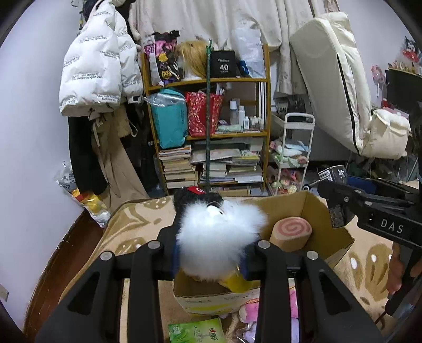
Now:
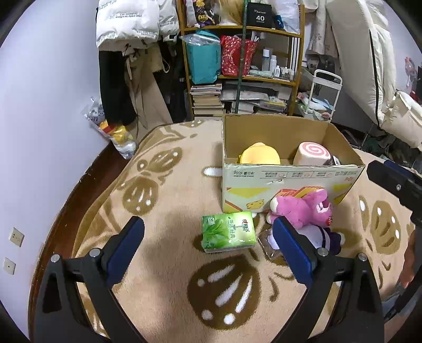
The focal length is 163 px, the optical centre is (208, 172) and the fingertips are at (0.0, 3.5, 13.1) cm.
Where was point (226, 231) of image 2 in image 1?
[194, 340]
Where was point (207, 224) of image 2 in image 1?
[173, 333]
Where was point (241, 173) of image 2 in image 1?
[195, 301]
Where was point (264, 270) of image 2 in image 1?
out of view
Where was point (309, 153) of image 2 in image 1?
[286, 235]
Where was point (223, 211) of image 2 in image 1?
[190, 316]
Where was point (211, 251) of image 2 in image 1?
out of view
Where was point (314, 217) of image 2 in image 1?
[293, 313]
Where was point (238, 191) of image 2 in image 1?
[199, 308]
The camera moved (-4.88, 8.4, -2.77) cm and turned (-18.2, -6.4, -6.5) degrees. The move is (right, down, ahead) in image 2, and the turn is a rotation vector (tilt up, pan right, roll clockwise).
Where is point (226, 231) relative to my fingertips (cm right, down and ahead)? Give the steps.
Match in image 1: (194, 340)
Lens distortion: too large to triangulate
Depth by eye ≈ 21.5 cm
Right of the camera ≈ 2.5 cm
Down from the camera ≈ 8.3 cm
Offset = (right, down, depth) − fingertips = (2.5, 8.3, 21.5) − (0.0, 3.5, 13.1) = (2.5, 4.8, 8.4) cm
Between the fingers? no
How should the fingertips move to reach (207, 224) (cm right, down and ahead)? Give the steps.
Match in image 1: (173, 333)
Lens distortion: too large to triangulate
Depth by eye ≈ 22.8 cm
Right of the camera ≈ -0.2 cm
Down from the camera ≈ 7.6 cm
Offset = (right, down, depth) − fingertips = (-0.2, 7.6, 22.8) − (0.0, 3.5, 13.1) = (-0.2, 4.1, 9.7) cm
Between the fingers? no
